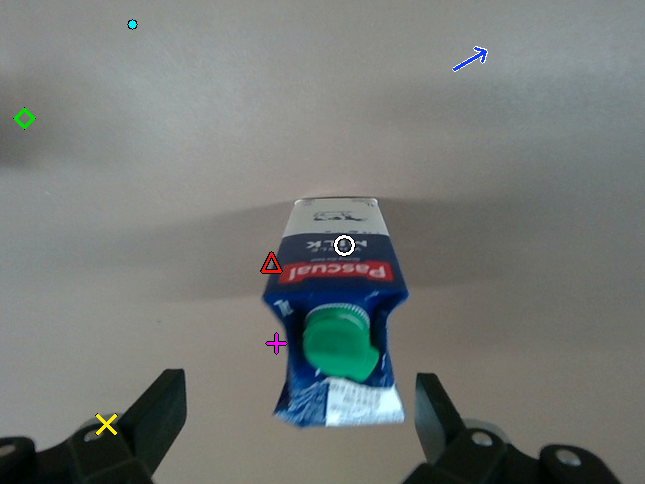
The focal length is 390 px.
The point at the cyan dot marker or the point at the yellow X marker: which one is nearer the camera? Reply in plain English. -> Pretty sure it's the point at the yellow X marker.
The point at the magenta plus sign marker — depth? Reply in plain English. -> 0.412 m from the camera.
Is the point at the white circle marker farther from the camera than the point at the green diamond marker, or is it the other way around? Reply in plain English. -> The point at the green diamond marker is deeper.
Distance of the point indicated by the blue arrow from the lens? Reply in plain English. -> That's 0.312 m.
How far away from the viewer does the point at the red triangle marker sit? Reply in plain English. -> Estimated at 0.379 m.
